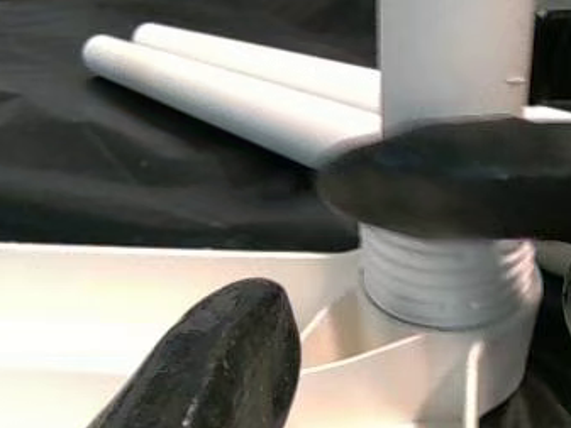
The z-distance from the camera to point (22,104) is 32.3 cm.
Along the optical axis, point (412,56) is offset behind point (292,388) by 5.1 cm.
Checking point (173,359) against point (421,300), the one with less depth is point (173,359).
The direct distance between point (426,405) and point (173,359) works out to 11.2 cm.
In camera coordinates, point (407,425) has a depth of 17.1 cm.
